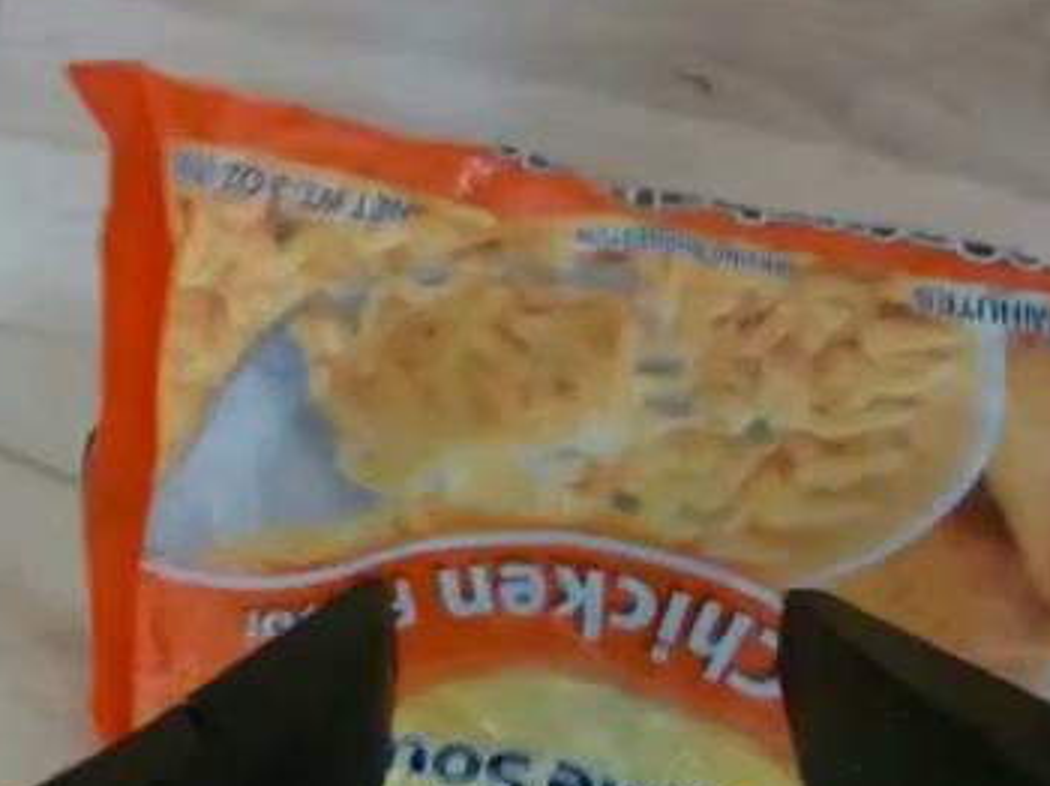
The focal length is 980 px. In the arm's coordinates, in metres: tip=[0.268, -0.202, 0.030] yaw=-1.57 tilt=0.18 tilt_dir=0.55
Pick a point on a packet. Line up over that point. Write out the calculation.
Packet: pixel (610, 406)
Spot straight below the gripper: (597, 591)
Offset right in the image ≈ 0.001 m
Offset up in the image ≈ 0.023 m
Image right, in the arm's axes = (cos(yaw), sin(yaw)) = (cos(-1.57), sin(-1.57)) = (0.001, -1.000)
Image up, in the arm's axes = (-sin(yaw), cos(yaw)) = (1.000, 0.001)
Move = offset right × image right + offset up × image up = 0.001 × (0.001, -1.000) + 0.023 × (1.000, 0.001) = (0.023, -0.001) m
Goal = tip + move = (0.268, -0.202) + (0.023, -0.001) = (0.291, -0.203) m
Distance to move = √(0.023² + (-0.001)²) = 0.023 m
Lined up to begin with (within 0.02 m)? 0.023 ≥ 0.02, so no
